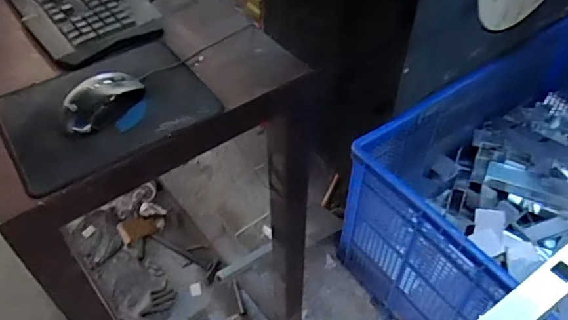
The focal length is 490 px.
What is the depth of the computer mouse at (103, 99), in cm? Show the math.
Edge pixels: (64, 129), (141, 82)
Real span ≈ 11.3 cm
Span in pixels = √((141 − 64)² + (129 − 82)²) = 90 px
Depth = focal length × real span ÷ span in pixels = 490 × 11.3 ÷ 90 = 61.5 cm
